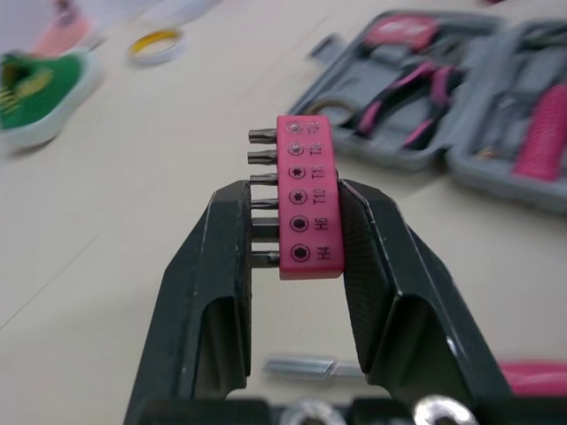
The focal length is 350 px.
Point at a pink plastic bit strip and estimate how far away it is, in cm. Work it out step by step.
Position in the image: (312, 254)
Edge pixels: (278, 198), (337, 196)
Span in pixels = sqrt((337 - 278)**2 + (198 - 196)**2) = 59 px
True span ~ 1.5 cm
Distance from the camera = focal length * true span / span in pixels = 350 * 1.5 / 59 = 8.9 cm
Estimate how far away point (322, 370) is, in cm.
18.0
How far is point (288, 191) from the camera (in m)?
0.091
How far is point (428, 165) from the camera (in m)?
0.240
